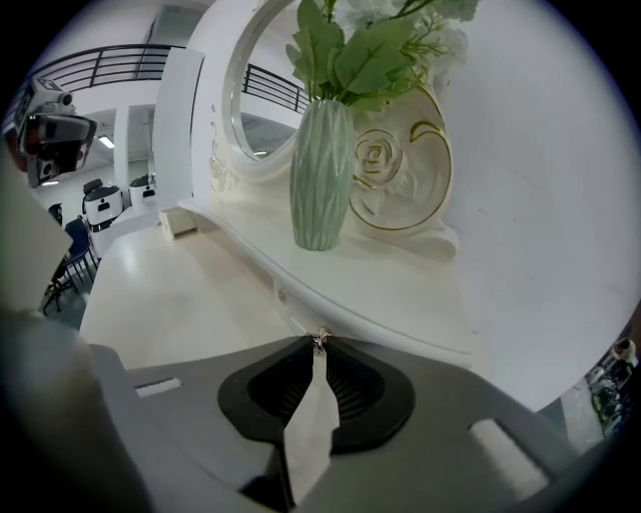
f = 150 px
From where the picture was taken, the spot at pixel (381, 271) is about 12.3 centimeters away.
When the spot at pixel (212, 257) and the raised shelf @ (400, 291) are compared by camera distance, the farther is the spot at pixel (212, 257).
Along the camera's viewing axis, the spot at pixel (433, 351) is 6.2 centimeters out.
In the real scene, the spot at pixel (433, 351) and the raised shelf @ (400, 291) are separated by 4.8 centimeters, point to point.
The distance from the camera to the spot at pixel (337, 150) comes out to 9.4 centimeters.
From where the picture was taken, the spot at pixel (396, 333) is about 7.2 centimeters away.
The 3D distance between the spot at pixel (381, 271) and the spot at pixel (381, 135) comes to 14.7 centimeters.
The distance between the lens and the spot at pixel (381, 135) is 13.2 centimeters.
